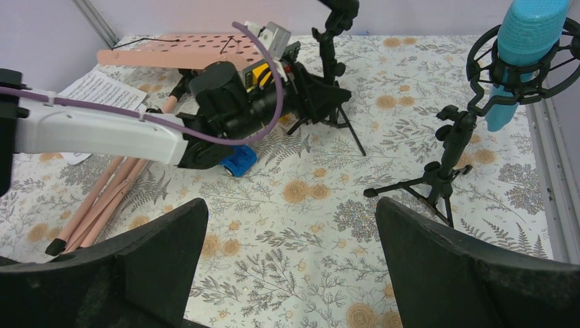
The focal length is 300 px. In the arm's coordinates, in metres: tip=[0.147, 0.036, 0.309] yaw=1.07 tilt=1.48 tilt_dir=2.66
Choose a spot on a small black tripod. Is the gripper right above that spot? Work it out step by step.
Small black tripod: at (455, 133)
Where the gripper would land: (334, 308)
Gap right in the picture ≈ 0.150 m
Gap up in the picture ≈ 0.137 m
Picture right, in the arm's axes = (cos(yaw), sin(yaw)) = (cos(1.07), sin(1.07)) = (0.480, 0.877)
Picture up, in the arm's axes = (-sin(yaw), cos(yaw)) = (-0.877, 0.480)
Move = gap right · picture right + gap up · picture up = 0.150 · (0.480, 0.877) + 0.137 · (-0.877, 0.480) = (-0.048, 0.197) m
New position = tip + move = (0.147, 0.036) + (-0.048, 0.197) = (0.099, 0.233) m
Distance to move = √((-0.048)² + 0.197²) = 0.203 m
Lined up (within 0.02 m)? 0.203 ≥ 0.02, so no
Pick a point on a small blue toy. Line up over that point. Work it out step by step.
Small blue toy: at (238, 163)
Where the gripper would land: (334, 308)
Gap right in the picture ≈ -0.157 m
Gap up in the picture ≈ 0.247 m
Picture right, in the arm's axes = (cos(yaw), sin(yaw)) = (cos(1.07), sin(1.07)) = (0.480, 0.877)
Picture up, in the arm's axes = (-sin(yaw), cos(yaw)) = (-0.877, 0.480)
Move = gap right · picture right + gap up · picture up = -0.157 · (0.480, 0.877) + 0.247 · (-0.877, 0.480) = (-0.292, -0.019) m
New position = tip + move = (0.147, 0.036) + (-0.292, -0.019) = (-0.145, 0.017) m
Distance to move = √((-0.292)² + (-0.019)²) = 0.293 m
Lined up before the move (within 0.02 m)? 0.293 ≥ 0.02, so no
